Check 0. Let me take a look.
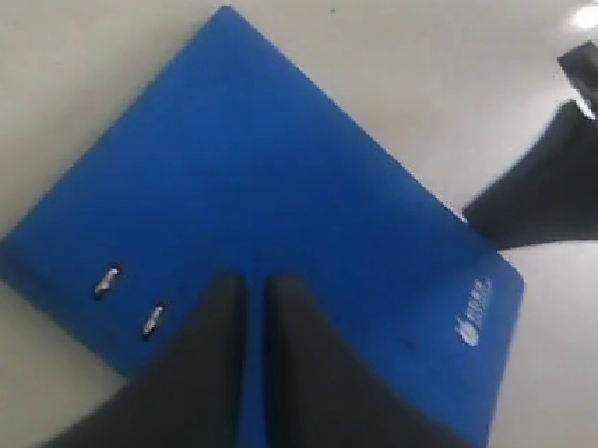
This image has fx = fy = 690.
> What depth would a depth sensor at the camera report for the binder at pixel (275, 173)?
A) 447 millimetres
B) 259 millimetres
B) 259 millimetres
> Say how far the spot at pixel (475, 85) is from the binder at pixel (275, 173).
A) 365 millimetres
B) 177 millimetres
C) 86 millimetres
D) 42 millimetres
B) 177 millimetres
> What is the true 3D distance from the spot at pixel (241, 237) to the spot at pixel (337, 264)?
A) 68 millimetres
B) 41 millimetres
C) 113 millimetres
B) 41 millimetres
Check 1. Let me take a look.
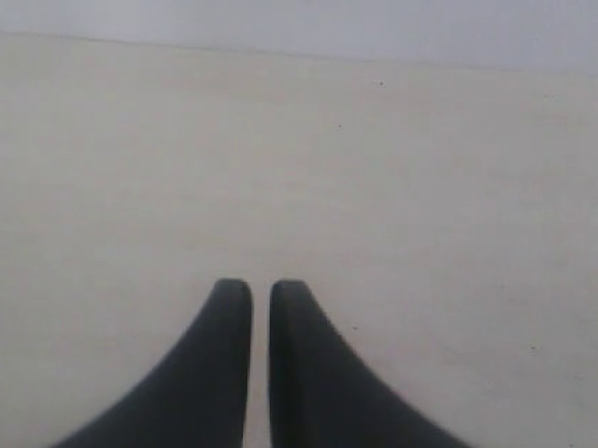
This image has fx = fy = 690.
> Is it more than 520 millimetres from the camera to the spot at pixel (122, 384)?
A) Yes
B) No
B) No
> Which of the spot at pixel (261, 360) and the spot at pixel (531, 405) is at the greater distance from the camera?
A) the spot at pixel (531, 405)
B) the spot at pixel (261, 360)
A) the spot at pixel (531, 405)
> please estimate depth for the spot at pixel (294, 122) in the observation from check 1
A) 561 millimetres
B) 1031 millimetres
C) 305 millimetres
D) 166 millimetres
A) 561 millimetres
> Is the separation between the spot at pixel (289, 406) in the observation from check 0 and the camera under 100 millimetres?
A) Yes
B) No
A) Yes
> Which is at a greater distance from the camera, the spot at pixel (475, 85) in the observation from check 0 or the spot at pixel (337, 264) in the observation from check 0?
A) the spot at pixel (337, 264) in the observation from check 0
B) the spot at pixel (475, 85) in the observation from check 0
B) the spot at pixel (475, 85) in the observation from check 0
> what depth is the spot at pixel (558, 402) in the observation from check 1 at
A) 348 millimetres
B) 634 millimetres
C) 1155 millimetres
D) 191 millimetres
A) 348 millimetres
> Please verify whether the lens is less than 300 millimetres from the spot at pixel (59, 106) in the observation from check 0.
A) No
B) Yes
B) Yes
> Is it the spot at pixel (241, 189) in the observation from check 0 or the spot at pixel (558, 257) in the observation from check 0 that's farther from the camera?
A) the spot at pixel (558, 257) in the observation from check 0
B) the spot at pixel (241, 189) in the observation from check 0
A) the spot at pixel (558, 257) in the observation from check 0
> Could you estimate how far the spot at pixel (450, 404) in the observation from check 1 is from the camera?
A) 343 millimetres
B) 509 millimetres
A) 343 millimetres
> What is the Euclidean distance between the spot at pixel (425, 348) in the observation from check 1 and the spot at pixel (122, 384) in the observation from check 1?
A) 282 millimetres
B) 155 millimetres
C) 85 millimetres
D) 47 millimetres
B) 155 millimetres
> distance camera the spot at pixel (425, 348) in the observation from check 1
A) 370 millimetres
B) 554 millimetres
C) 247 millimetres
A) 370 millimetres
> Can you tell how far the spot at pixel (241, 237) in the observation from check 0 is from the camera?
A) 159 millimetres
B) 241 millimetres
B) 241 millimetres
